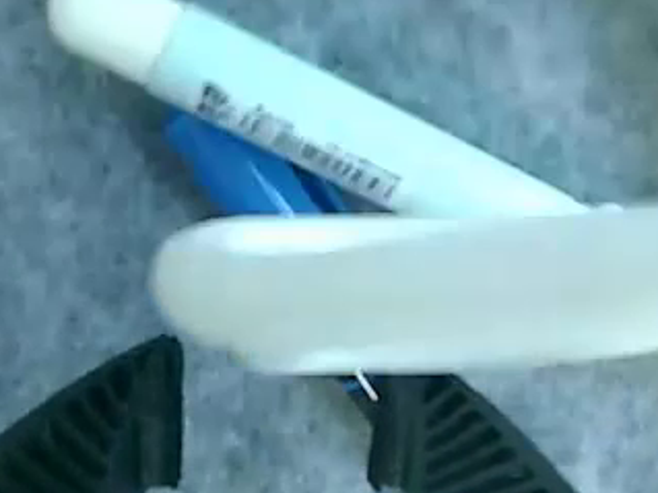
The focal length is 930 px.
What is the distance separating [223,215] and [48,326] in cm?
3.0

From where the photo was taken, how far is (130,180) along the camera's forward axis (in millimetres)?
131

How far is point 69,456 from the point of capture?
10.2 centimetres

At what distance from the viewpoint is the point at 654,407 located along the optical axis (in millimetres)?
144

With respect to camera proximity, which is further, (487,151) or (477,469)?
(487,151)

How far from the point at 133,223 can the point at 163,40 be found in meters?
0.027

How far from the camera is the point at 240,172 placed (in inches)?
5.07

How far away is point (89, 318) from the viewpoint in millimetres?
132

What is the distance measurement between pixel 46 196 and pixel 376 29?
0.053 metres

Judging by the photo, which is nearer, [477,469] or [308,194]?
[477,469]

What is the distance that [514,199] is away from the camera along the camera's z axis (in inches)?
5.16

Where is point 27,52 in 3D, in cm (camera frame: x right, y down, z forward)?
(-4.3, -2.7, 12.8)

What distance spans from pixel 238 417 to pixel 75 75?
0.055 meters

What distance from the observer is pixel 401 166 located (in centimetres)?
12.8

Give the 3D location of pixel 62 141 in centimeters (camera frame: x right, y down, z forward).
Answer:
(-3.8, -1.5, 12.9)

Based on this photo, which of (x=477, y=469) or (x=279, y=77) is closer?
(x=477, y=469)

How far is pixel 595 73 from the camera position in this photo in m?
0.136

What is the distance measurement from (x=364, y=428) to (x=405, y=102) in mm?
48

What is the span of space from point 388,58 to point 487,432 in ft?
0.176

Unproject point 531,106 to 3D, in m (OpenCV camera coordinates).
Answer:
(0.029, -0.020, 0.136)

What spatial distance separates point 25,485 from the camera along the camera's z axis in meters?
0.098
